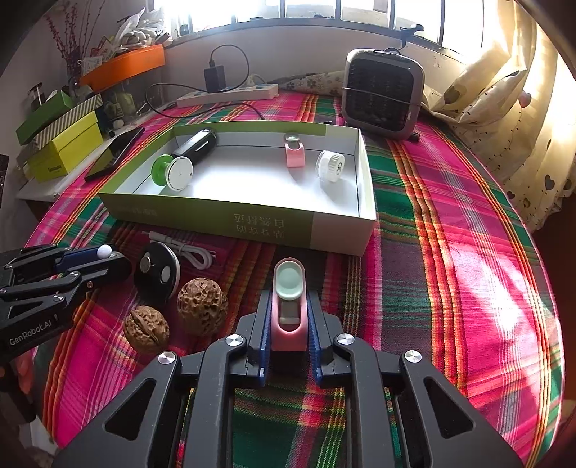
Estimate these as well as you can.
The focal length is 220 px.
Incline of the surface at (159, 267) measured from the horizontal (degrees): 23°
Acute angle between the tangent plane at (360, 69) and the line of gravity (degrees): 4°
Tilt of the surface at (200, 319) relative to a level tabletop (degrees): 49°
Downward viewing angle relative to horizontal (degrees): 49°
